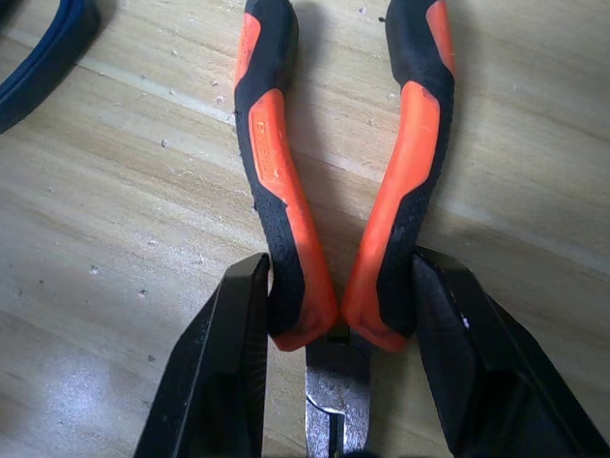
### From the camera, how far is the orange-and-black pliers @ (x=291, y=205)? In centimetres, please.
9.2

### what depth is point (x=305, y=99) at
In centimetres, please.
11.3

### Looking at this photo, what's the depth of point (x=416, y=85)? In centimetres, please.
9.6

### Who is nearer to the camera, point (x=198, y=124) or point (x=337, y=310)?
point (x=337, y=310)

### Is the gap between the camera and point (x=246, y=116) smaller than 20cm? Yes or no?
yes

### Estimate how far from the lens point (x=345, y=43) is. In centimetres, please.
11.3

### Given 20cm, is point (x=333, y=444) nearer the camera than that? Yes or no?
yes

